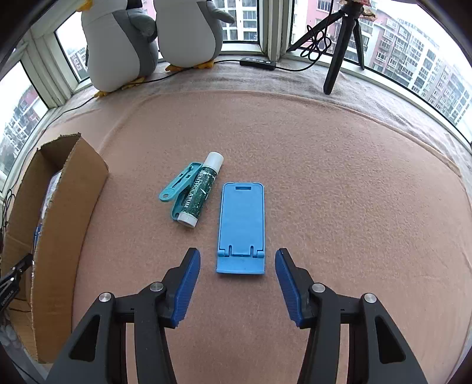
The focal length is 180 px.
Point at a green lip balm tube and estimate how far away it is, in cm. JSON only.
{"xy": [200, 190], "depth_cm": 14.7}
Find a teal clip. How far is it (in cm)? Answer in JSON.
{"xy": [179, 188], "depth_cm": 13.8}
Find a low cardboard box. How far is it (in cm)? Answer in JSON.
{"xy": [81, 174], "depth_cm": 13.1}
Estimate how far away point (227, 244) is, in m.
0.138
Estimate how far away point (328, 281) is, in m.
0.125
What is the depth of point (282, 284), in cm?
9.5
